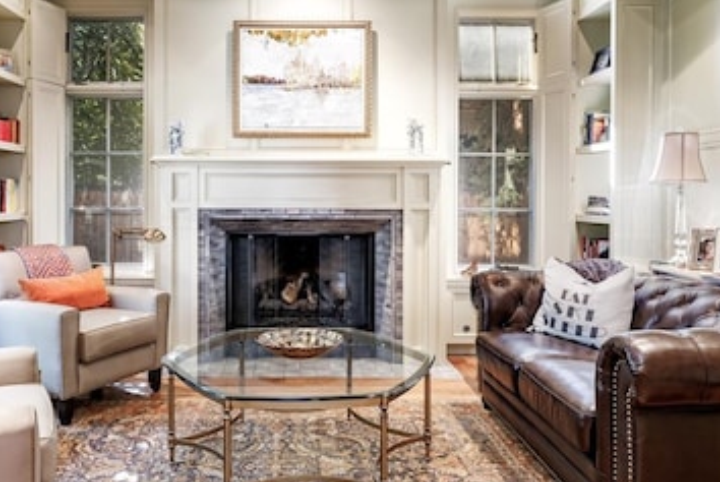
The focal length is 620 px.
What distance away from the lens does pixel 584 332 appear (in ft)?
10.1

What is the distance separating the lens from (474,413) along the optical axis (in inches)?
138

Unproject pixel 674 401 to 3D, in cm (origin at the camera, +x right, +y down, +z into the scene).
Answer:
(93, 48, 194)

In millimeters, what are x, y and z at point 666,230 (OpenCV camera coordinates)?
(1959, -67, 4193)

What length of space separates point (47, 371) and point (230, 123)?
2202 millimetres

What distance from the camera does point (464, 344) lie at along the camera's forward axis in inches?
191

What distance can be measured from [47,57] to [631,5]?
4.14 meters

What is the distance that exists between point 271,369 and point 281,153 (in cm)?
210

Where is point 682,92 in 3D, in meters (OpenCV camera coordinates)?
(2.01, -0.93, 4.08)

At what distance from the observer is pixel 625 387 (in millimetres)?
2009

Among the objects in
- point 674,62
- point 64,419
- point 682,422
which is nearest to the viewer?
point 682,422

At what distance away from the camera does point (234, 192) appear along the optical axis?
4360 millimetres

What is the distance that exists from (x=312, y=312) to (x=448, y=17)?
2.44 metres

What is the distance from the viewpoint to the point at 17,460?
1.56m

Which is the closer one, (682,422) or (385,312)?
(682,422)

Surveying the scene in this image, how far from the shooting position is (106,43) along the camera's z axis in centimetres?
479

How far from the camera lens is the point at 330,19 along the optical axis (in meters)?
4.55

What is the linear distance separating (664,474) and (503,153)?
339 cm

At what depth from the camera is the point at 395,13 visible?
4.60 m

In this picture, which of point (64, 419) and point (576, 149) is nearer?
point (64, 419)

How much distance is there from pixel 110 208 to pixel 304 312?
5.76 feet

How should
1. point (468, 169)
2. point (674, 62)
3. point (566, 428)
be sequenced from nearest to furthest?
1. point (566, 428)
2. point (674, 62)
3. point (468, 169)

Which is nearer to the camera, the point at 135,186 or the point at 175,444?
the point at 175,444
